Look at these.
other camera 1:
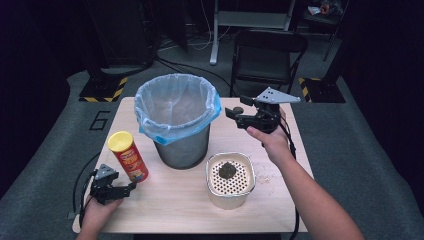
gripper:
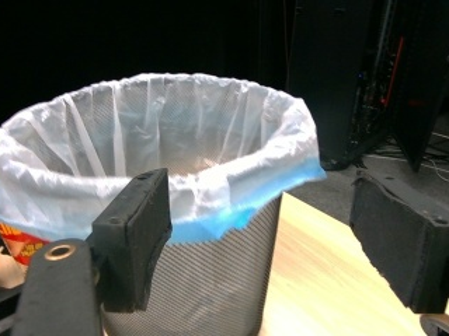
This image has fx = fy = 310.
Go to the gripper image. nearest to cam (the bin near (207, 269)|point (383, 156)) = the bin near (207, 269)
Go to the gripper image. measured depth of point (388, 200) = 3.2 inches
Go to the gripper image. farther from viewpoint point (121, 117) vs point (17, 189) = point (121, 117)
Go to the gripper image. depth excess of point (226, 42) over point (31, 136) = 50.6 inches
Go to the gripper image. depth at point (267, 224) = 10.0 inches
